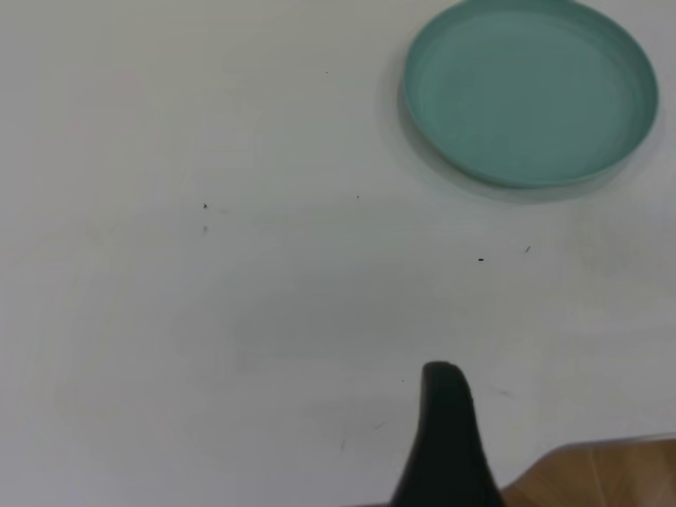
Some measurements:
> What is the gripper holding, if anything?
The gripper does not appear to be holding anything.
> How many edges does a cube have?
Twelve edges
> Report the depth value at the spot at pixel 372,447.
16.2 inches.
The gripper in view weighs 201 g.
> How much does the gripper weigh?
The gripper weighs 201 g.
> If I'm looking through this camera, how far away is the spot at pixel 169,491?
15.9 inches.
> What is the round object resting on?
A white tabletop
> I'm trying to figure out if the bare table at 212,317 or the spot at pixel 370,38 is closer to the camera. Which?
The bare table at 212,317.
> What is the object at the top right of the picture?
A teal plate
